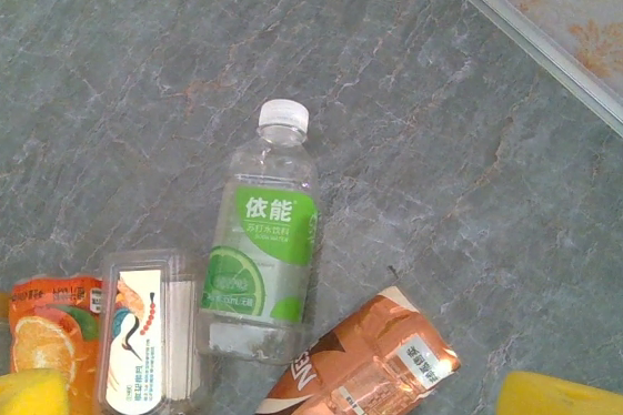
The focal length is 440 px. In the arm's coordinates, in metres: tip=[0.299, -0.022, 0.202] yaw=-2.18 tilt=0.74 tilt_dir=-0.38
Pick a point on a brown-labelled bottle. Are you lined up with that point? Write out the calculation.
Brown-labelled bottle: at (349, 397)
Where the gripper would land if lowered vertically: (336, 363)
Gap right in the image ≈ 0.006 m
Gap up in the image ≈ -0.015 m
Image right, in the arm's axes = (cos(yaw), sin(yaw)) = (cos(-2.18), sin(-2.18)) = (-0.572, -0.820)
Image up, in the arm's axes = (-sin(yaw), cos(yaw)) = (0.820, -0.572)
Move = gap right × image right + gap up × image up = 0.006 × (-0.572, -0.820) + (-0.015) × (0.820, -0.572) = (-0.016, 0.004) m
Target = tip + move = (0.299, -0.022) + (-0.016, 0.004) = (0.283, -0.018) m
Length of the move = √((-0.016)² + 0.004²) = 0.016 m
Lined up (within 0.02 m)? 0.016 < 0.02, so yes
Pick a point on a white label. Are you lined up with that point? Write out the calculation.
White label: at (149, 353)
Where the gripper would land if lowered vertically: (336, 363)
Gap right in the image ≈ -0.101 m
Gap up in the image ≈ 0.004 m
Image right, in the arm's axes = (cos(yaw), sin(yaw)) = (cos(-2.18), sin(-2.18)) = (-0.572, -0.820)
Image up, in the arm's axes = (-sin(yaw), cos(yaw)) = (0.820, -0.572)
Move = gap right × image right + gap up × image up = -0.101 × (-0.572, -0.820) + 0.004 × (0.820, -0.572) = (0.061, 0.081) m
Target = tip + move = (0.299, -0.022) + (0.061, 0.081) = (0.360, 0.059) m
Length of the move = √(0.061² + 0.081²) = 0.101 m
Lined up (within 0.02 m)? 0.101 ≥ 0.02, so no
